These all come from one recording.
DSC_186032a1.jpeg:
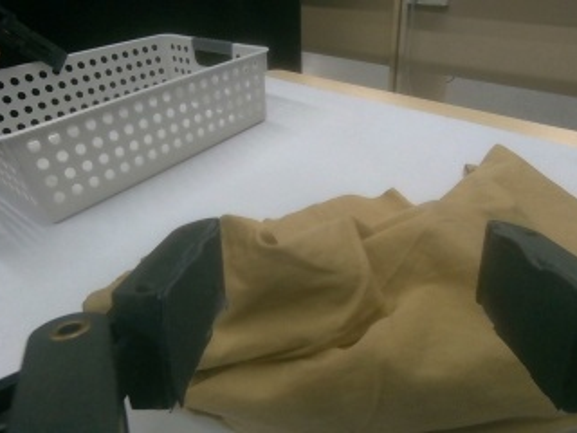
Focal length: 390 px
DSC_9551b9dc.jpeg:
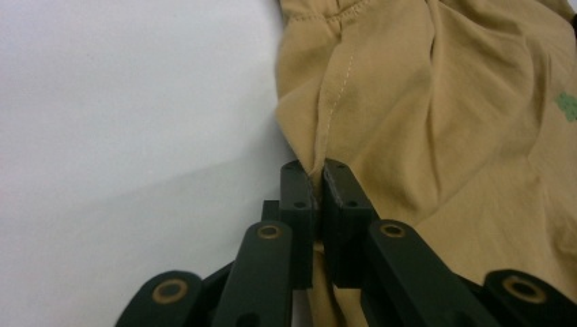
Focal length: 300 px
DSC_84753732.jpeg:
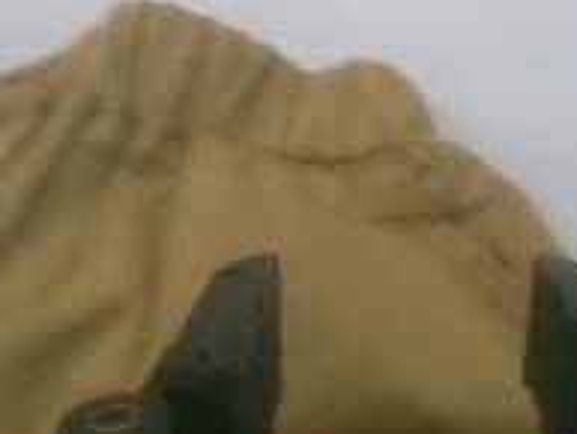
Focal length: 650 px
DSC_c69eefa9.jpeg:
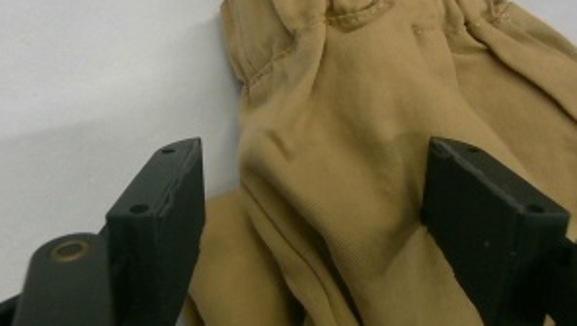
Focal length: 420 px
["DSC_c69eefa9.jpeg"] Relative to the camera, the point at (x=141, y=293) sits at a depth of 68 mm.
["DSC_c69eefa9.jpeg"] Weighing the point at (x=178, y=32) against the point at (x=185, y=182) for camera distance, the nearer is the point at (x=185, y=182).
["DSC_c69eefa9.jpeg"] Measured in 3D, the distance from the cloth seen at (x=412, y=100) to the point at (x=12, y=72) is 113 mm.
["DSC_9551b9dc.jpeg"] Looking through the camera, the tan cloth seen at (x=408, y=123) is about 138 mm away.
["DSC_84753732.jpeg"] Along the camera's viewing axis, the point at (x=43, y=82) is 225 mm out.
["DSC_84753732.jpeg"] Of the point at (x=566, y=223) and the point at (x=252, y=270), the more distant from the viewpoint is the point at (x=566, y=223).
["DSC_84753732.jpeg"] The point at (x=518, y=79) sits 240 mm from the camera.
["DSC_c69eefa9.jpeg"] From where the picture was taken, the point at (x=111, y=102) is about 132 mm away.
